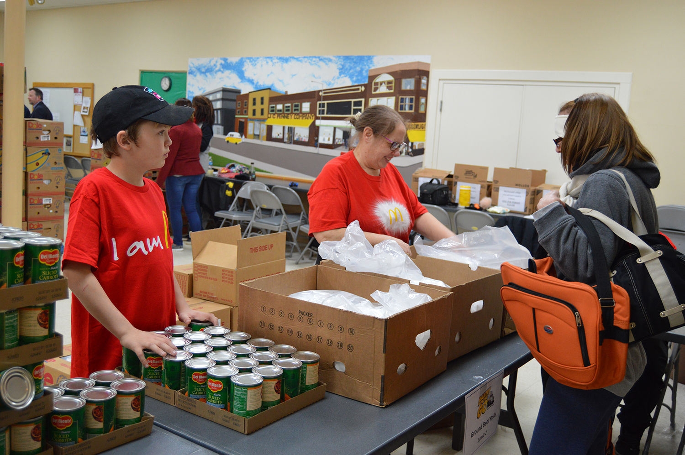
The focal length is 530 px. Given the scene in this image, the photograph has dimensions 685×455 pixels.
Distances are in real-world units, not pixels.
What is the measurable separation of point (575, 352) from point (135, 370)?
1.10 metres

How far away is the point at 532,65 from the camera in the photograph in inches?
220

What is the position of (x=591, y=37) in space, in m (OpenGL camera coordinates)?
(2.51, 1.91, -5.30)

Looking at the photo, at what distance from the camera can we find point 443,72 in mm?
6039

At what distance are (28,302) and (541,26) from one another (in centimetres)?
574

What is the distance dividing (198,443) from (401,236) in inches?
58.0

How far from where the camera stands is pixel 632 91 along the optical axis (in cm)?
520

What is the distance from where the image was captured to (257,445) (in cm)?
108

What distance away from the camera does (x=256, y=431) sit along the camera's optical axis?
1.12 metres

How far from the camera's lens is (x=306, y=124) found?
23.3 ft

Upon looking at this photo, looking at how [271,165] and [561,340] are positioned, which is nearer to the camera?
[561,340]

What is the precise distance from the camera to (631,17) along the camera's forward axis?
16.8 ft

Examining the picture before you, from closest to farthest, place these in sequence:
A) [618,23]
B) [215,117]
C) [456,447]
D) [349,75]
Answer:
[456,447], [618,23], [349,75], [215,117]

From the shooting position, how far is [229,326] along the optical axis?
91.0 inches

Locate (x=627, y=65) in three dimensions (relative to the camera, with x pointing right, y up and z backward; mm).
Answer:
(2806, 1593, -5188)

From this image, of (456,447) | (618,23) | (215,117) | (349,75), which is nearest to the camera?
(456,447)

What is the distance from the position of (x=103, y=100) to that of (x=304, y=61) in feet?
19.2

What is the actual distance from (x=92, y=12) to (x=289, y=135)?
16.2 ft

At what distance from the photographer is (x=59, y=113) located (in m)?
10.1

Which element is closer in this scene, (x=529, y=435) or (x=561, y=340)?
(x=561, y=340)

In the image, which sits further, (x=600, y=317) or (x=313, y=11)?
(x=313, y=11)

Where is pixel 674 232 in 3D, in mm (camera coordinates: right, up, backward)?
(2273, -31, -3607)

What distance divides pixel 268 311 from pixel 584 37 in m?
5.17
